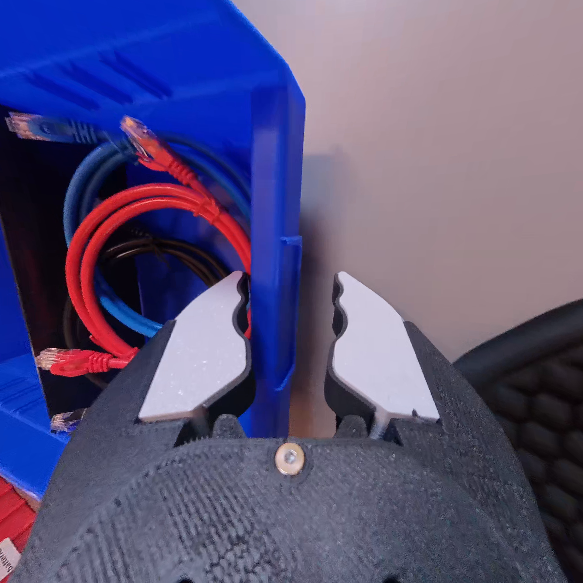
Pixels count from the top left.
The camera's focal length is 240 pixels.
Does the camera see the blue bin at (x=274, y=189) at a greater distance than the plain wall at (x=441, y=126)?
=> Nope
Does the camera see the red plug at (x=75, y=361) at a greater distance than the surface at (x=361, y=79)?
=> Yep
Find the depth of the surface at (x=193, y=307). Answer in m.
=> ~0.098 m
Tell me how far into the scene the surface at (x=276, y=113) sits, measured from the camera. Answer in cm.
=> ~8.9 cm
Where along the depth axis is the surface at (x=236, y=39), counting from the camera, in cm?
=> ~7.4 cm
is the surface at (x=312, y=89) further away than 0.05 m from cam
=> Yep
